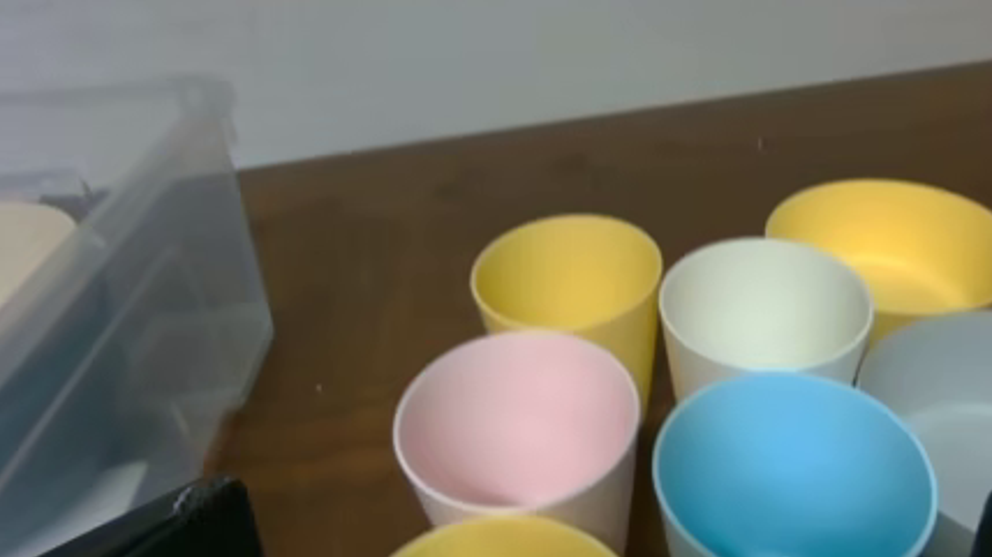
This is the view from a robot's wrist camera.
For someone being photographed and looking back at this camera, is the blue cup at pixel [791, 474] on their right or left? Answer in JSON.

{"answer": "left"}

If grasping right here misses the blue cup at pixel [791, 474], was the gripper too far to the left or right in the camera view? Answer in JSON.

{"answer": "left"}

